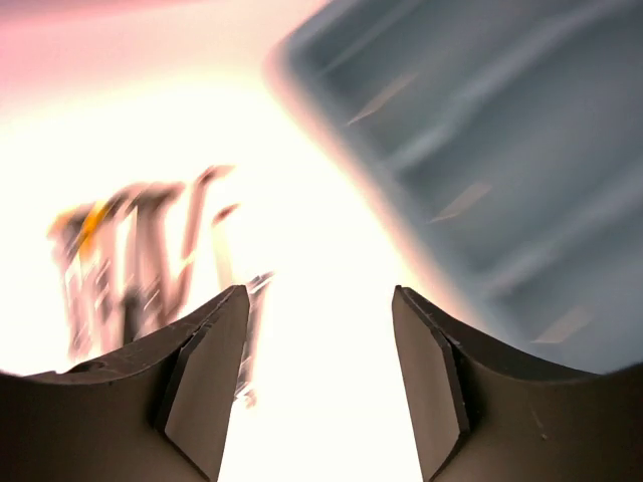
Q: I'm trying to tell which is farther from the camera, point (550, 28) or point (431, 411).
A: point (550, 28)
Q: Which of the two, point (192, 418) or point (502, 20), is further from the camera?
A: point (502, 20)
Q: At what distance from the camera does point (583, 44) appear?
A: 32.0 cm
